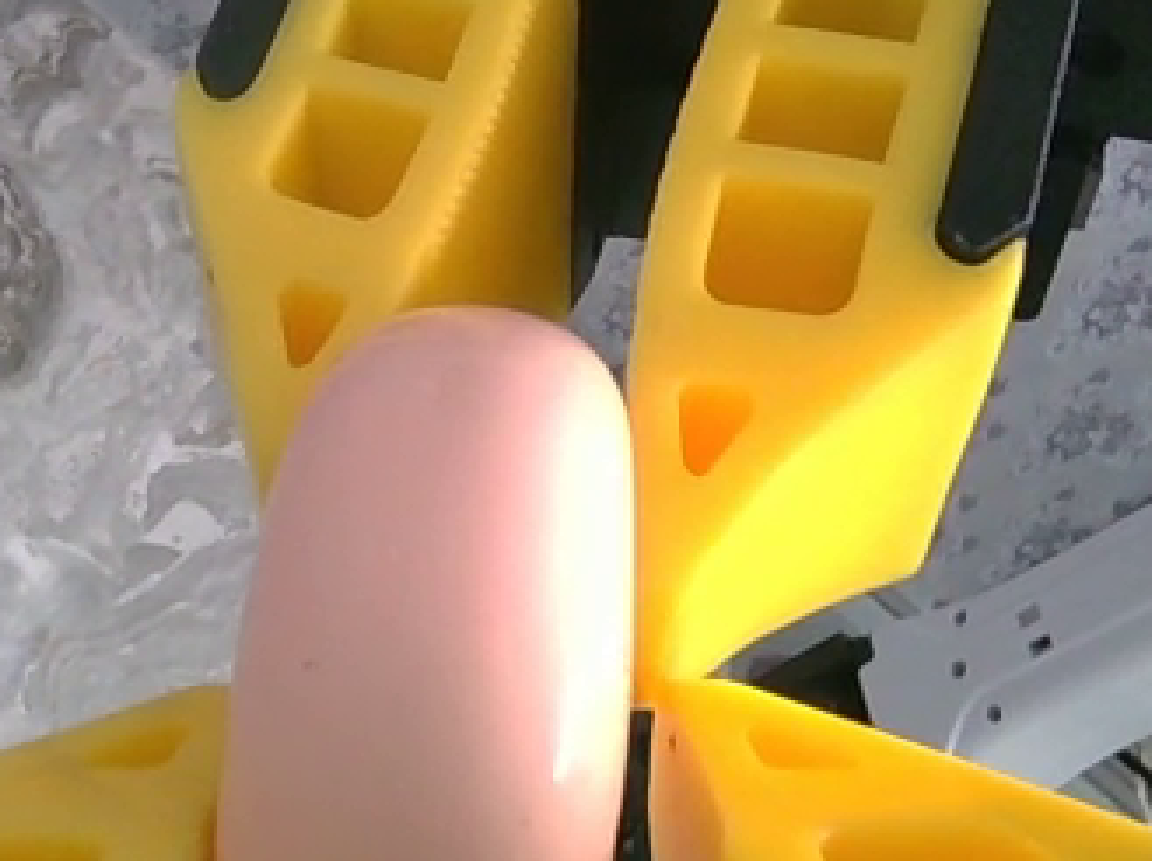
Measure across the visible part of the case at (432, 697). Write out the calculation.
Real size ≈ 2.0 cm
Edges: (232, 676), (628, 719)
Size in the image = √((628 − 232)² + (719 − 676)²) = 398 px
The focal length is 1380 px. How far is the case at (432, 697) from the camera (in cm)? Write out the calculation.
Depth = focal length × real size ÷ size in the image = 1380 × 2.0 ÷ 398 = 6.9 cm
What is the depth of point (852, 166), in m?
0.098
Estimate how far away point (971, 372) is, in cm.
9.6
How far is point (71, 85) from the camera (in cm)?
61.8
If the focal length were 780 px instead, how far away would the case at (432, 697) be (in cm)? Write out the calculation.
Depth = focal length × real size ÷ size in the image = 780 × 2.0 ÷ 398 = 3.9 cm
